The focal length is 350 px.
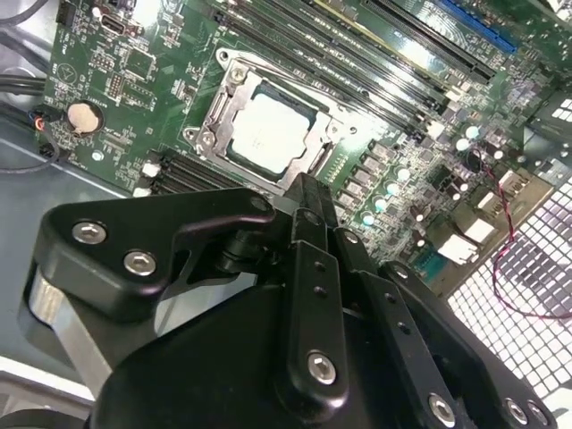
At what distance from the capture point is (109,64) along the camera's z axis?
0.731ft

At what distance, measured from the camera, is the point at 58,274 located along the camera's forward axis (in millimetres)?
67

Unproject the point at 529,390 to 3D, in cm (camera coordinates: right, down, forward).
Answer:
(6.0, 4.4, 8.6)

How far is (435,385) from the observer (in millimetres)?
70

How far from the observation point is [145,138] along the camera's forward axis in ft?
0.803

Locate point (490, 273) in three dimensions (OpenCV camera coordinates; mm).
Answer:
(134, 40, 229)

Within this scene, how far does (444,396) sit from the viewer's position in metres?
0.069

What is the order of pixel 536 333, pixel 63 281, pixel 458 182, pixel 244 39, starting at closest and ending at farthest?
1. pixel 63 281
2. pixel 536 333
3. pixel 244 39
4. pixel 458 182

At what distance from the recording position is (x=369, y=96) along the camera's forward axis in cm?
22.5

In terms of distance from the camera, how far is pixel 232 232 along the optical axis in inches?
4.07

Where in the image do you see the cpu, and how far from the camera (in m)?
(268, 133), 0.231 m

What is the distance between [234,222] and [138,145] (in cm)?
17.9

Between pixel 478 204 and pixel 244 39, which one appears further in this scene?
pixel 478 204

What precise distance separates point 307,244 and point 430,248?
0.679 feet

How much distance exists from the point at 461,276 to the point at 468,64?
14.1cm

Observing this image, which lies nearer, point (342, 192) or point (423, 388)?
point (423, 388)

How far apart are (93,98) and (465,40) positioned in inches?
9.37

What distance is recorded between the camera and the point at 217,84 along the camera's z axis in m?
0.226
